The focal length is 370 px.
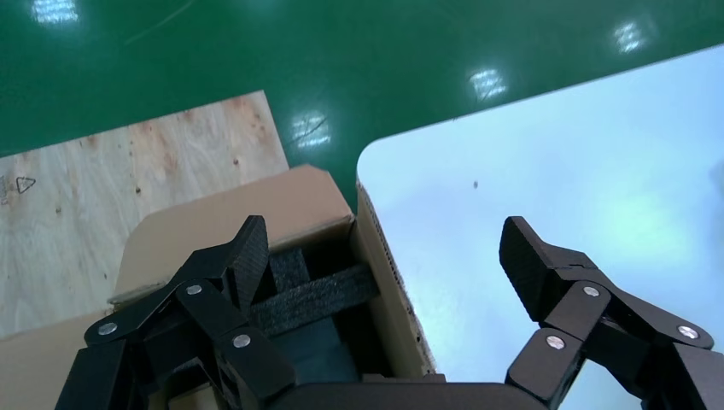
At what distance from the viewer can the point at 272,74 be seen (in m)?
0.477

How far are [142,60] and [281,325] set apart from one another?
0.384 metres

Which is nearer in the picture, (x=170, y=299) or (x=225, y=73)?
(x=170, y=299)

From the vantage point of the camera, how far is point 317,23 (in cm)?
48.8

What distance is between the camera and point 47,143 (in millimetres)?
440

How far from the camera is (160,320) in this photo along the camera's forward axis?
0.099 m

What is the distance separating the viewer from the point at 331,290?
0.324 m

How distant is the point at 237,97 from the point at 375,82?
178mm

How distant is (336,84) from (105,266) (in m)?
0.357

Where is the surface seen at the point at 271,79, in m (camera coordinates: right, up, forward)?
(-0.117, 0.168, 0.476)

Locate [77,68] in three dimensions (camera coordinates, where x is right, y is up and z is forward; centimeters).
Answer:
(-35.2, 17.4, 45.3)

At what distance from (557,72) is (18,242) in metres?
0.716

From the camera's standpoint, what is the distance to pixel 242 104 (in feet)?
1.536

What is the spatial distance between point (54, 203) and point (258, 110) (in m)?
0.262

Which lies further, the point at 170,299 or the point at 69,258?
the point at 69,258

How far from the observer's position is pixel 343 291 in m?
0.326

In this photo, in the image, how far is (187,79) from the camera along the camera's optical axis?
0.465 meters

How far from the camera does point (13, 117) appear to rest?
439 millimetres

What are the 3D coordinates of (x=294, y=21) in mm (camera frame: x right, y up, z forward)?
(-90, 246, 485)

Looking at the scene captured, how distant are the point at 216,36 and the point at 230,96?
0.083 metres

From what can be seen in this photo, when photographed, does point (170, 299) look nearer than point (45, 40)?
Yes
